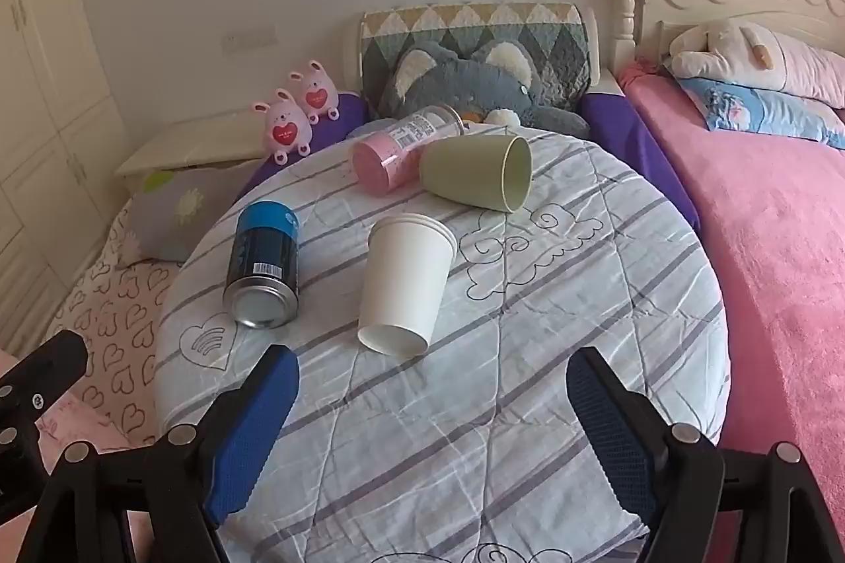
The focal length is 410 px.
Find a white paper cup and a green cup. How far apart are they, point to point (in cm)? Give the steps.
White paper cup: pixel (410, 248), depth: about 30.8 cm
Green cup: pixel (487, 170), depth: about 38.2 cm
Offset across the image: about 10.1 cm
Depth offset = 38.2 - 30.8 = 7.4 cm
Total distance = sqrt(offset across the image^2 + depth offset^2) = sqrt(10.1^2 + 7.4^2) = 12.5 cm
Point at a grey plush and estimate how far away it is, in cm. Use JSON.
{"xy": [476, 86], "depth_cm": 98.2}
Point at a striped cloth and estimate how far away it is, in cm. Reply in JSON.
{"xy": [417, 489], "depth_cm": 22.3}
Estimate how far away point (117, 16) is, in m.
1.255
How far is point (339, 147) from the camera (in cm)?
57.8
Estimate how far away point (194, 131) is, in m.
1.481
